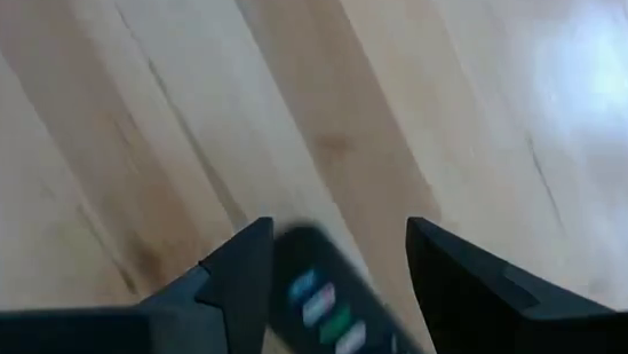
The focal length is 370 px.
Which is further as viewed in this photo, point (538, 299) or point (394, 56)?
point (394, 56)

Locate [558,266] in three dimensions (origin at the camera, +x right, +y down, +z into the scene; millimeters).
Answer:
(124, 45, 188)

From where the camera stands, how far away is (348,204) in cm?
16.1

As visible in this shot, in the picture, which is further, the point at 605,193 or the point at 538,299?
the point at 605,193

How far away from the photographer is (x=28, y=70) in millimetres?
134

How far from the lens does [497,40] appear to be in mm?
179

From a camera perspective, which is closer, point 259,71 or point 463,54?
point 259,71

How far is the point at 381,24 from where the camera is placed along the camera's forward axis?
165 mm

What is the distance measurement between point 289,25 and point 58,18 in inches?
3.42

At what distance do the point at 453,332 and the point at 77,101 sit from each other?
0.14 m

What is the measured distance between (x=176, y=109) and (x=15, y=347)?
11.9cm

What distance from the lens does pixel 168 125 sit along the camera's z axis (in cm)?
14.4

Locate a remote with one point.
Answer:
[331, 307]

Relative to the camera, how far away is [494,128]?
0.18m

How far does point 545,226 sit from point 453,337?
0.449 feet

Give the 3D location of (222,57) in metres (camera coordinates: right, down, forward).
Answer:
(-0.037, -0.048, 0.149)

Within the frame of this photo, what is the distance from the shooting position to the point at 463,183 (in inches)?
6.88

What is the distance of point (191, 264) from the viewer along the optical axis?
5.77 inches
